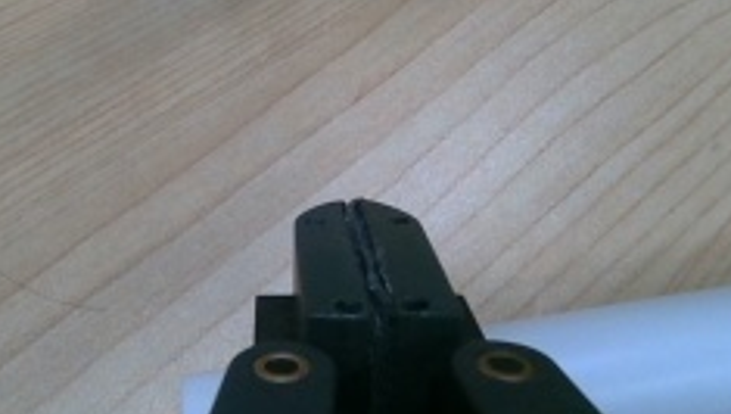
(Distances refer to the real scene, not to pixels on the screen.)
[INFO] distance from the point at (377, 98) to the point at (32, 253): 3.1 inches
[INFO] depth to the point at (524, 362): 3.0 inches
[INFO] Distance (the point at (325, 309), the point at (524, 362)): 0.9 inches
